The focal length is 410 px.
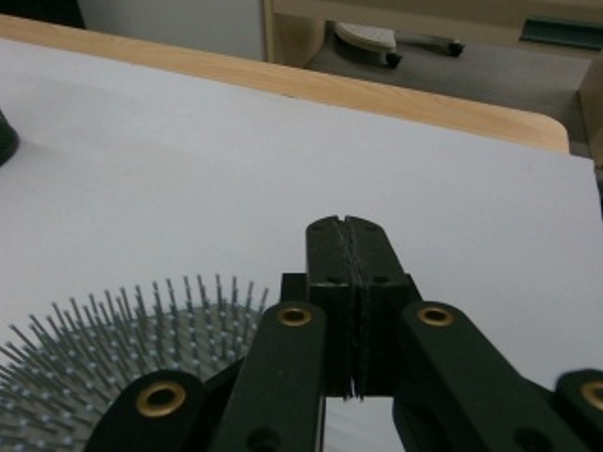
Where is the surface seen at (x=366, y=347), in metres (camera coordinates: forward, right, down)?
(0.078, 0.012, 0.023)

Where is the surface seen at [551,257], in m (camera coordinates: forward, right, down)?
(0.223, 0.138, 0.017)

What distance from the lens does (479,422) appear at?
0.157 feet

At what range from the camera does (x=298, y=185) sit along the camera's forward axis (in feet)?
0.874

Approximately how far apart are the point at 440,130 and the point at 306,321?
0.283 meters

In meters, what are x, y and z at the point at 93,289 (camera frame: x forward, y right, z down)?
(0.208, -0.106, 0.032)

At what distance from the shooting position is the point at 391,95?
0.400 metres

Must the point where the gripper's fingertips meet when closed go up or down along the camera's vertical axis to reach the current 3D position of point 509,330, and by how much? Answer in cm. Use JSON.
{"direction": "down", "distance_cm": 4.3}

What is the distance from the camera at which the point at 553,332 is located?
190 millimetres

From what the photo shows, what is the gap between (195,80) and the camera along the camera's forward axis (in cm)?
37.3

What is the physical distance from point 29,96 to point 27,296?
22.8 centimetres

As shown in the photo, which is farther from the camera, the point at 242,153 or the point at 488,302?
the point at 242,153

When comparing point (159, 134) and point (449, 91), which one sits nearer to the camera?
point (159, 134)

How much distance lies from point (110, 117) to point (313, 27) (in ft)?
5.361

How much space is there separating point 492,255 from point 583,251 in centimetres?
5.2

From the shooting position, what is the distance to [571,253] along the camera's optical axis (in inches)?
8.86

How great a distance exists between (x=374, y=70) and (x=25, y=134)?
1.675m

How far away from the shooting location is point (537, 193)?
261 millimetres

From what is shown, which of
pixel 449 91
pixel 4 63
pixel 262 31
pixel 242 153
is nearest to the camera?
pixel 242 153

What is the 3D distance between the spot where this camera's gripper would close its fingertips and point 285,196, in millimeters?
151

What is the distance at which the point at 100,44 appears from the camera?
1.575 feet

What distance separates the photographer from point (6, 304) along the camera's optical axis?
202mm

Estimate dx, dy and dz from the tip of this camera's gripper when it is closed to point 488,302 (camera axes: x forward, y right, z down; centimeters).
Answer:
(9.0, 8.3, 3.2)

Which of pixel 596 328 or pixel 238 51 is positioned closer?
pixel 596 328

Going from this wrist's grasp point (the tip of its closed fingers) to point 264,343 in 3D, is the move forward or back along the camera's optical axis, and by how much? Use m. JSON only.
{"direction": "back", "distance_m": 0.050}

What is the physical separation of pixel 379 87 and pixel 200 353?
34.4 cm

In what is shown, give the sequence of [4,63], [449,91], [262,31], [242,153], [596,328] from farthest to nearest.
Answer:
[449,91] > [262,31] > [4,63] > [242,153] > [596,328]
